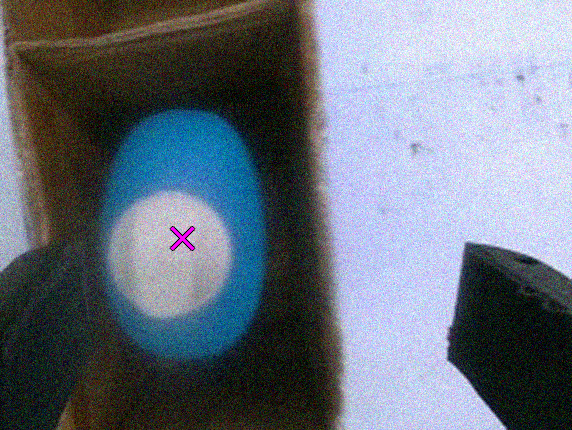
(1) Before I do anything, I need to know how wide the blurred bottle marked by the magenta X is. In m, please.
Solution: About 0.050 m, judging by the image.
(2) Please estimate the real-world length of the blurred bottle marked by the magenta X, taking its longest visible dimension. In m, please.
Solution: 0.079 m end to end.
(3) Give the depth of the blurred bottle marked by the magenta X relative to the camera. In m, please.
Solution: Depth: 0.139 m.
